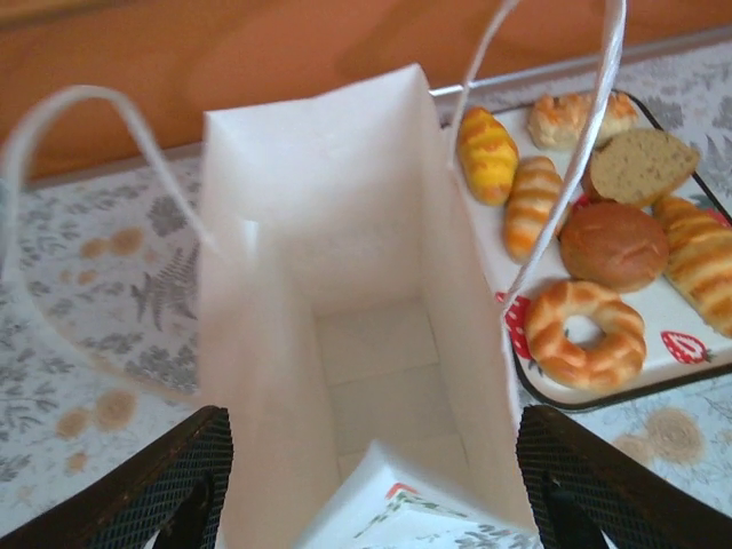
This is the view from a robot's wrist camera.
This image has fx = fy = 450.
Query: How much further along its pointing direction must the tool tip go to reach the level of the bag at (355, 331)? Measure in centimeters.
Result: 30.1 cm
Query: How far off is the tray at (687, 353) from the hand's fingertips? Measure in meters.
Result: 0.422 m
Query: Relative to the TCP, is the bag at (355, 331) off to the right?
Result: nope
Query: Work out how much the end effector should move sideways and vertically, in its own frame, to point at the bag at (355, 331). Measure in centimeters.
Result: left by 1.6 cm; down by 17.6 cm
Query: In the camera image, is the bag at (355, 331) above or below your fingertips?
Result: above
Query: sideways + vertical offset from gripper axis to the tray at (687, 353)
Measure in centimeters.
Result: right by 28.7 cm; down by 17.1 cm
